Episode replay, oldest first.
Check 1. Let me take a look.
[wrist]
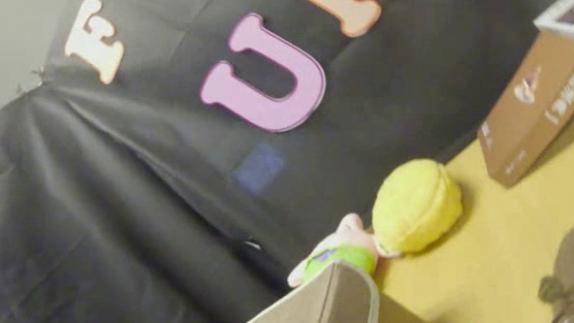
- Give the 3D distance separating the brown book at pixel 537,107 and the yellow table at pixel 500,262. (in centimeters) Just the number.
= 26.6
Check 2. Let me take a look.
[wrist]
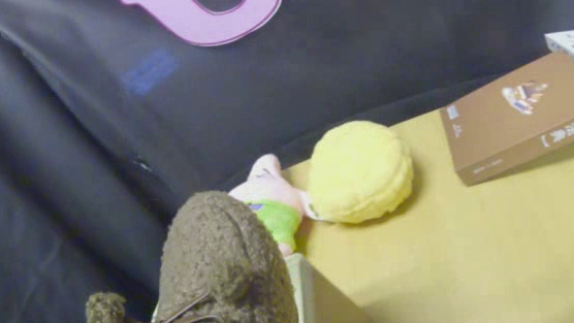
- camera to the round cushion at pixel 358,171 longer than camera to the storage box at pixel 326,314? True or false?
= true
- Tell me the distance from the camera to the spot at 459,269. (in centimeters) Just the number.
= 34.8
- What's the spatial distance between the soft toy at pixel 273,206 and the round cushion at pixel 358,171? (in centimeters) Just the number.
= 14.4
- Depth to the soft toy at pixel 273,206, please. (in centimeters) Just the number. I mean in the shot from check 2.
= 50.9
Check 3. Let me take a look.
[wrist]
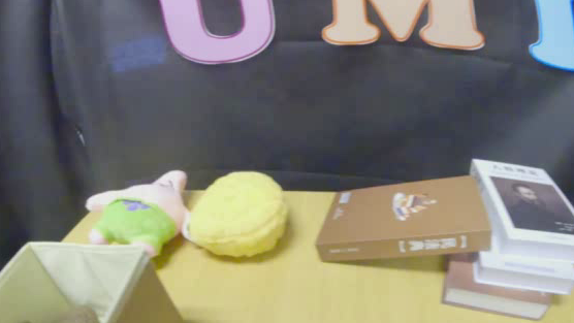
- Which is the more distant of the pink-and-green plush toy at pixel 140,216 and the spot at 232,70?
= spot at 232,70
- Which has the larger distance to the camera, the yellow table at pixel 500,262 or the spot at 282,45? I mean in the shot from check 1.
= spot at 282,45
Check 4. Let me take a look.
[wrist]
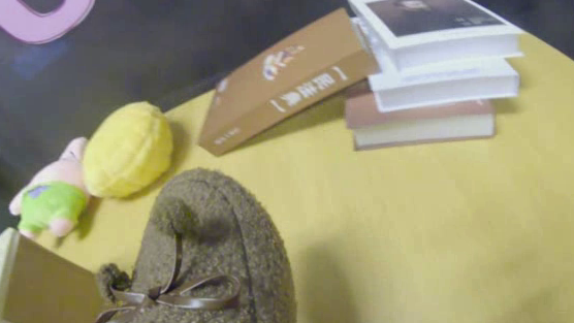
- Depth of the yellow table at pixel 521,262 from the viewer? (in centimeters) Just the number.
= 24.1
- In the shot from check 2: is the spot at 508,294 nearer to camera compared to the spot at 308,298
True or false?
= false
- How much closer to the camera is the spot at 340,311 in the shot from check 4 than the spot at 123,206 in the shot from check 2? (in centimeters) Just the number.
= 54.6
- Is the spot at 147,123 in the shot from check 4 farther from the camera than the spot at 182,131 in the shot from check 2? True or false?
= false
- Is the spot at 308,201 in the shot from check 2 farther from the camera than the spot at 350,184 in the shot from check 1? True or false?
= false
